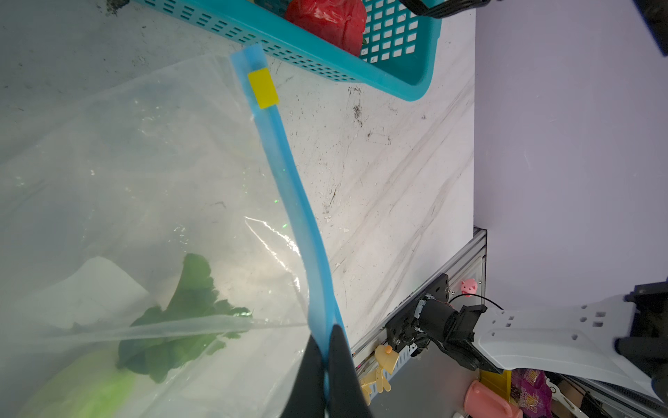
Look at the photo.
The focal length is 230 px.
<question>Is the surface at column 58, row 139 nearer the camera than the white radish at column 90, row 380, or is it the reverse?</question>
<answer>The surface at column 58, row 139.</answer>
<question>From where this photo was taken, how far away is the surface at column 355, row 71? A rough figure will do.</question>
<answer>174 millimeters.</answer>
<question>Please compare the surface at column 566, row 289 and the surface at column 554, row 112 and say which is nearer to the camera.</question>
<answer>The surface at column 554, row 112.</answer>
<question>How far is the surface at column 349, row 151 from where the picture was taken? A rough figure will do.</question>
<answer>318 millimeters.</answer>
